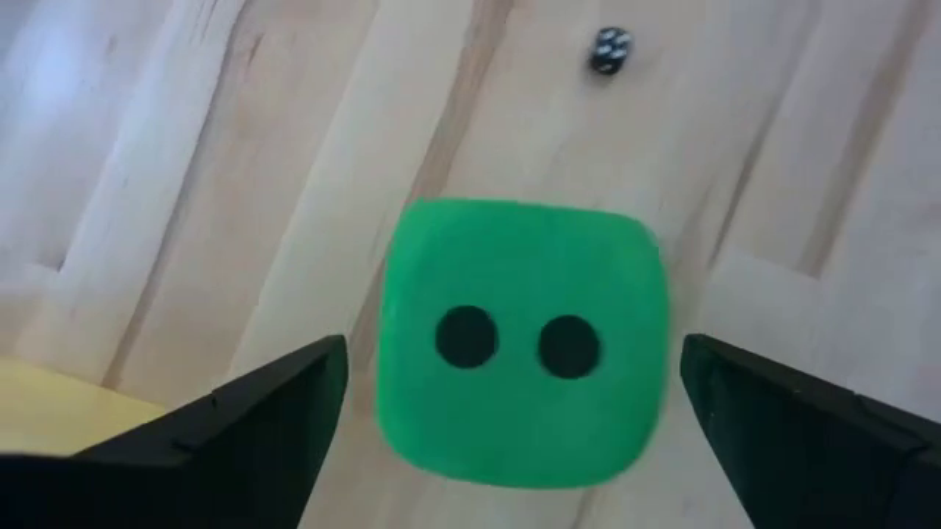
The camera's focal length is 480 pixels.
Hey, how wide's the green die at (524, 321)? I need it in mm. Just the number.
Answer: 76
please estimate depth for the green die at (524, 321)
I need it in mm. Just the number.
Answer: 124
